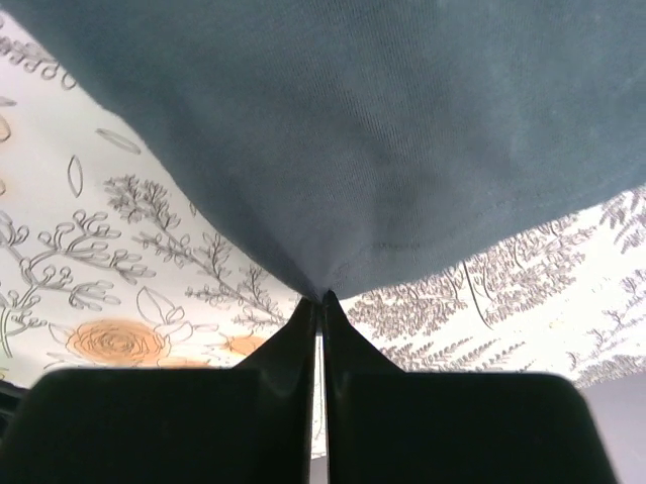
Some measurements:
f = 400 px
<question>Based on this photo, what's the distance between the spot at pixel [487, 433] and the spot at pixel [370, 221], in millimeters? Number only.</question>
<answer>108</answer>
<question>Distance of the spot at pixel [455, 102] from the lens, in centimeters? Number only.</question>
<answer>10.7</answer>
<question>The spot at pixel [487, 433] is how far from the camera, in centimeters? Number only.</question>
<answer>3.0</answer>
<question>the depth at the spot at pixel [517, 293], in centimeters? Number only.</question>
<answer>18.3</answer>
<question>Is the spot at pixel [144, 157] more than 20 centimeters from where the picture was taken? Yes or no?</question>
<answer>no</answer>
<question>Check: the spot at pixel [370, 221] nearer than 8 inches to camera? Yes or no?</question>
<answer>yes</answer>
